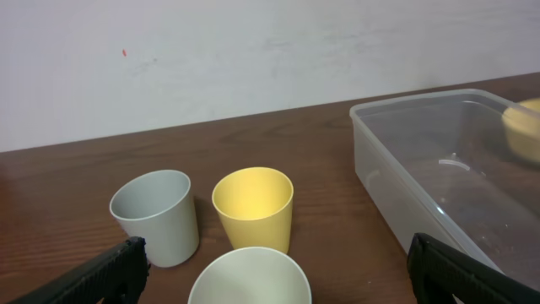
The yellow cup at (251, 195) left of the gripper?
(a) Yes (b) No
Answer: (a) Yes
Would the gripper still be short of the pale yellow bowl at (521, 122) after advancing 30 centimeters in the direction it points?
(a) Yes (b) No
Answer: (b) No
distance from fingertips to the pale round plastic cup at (150, 207)?
(a) 52 centimeters (b) 12 centimeters (c) 25 centimeters (d) 106 centimeters
Answer: (c) 25 centimeters
Which way, and how far, should the hand shift sideways to be centered on the pale yellow bowl at (521, 122)?
(a) 27 centimeters to the left (b) 27 centimeters to the right
Answer: (b) 27 centimeters to the right
